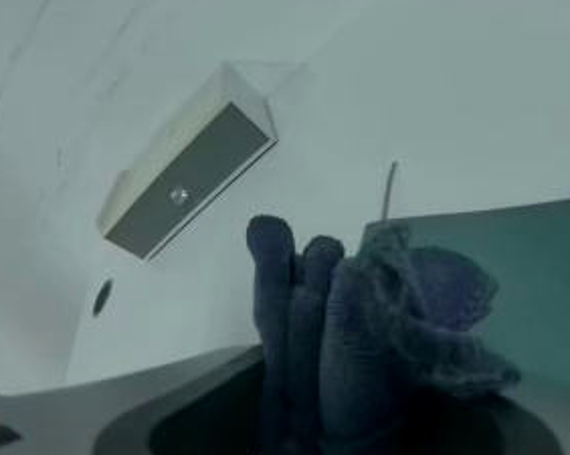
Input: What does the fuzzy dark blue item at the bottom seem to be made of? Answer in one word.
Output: Fabric
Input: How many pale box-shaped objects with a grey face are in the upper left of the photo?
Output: There is one.
Input: Looking at this photo, what's the depth of point (275, 189)? I need it in centimeters. Reply in plain English.
Output: Approximately 26.2 cm.
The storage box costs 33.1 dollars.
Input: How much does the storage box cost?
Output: The storage box costs 33.1 dollars.
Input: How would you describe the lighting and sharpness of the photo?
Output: Dim and slightly blurry
Input: How far does the camera sit from the beige box at (186, 170)? I need it in centimeters. Reply in plain English.
Output: The camera is 31.5 cm from the beige box at (186, 170).
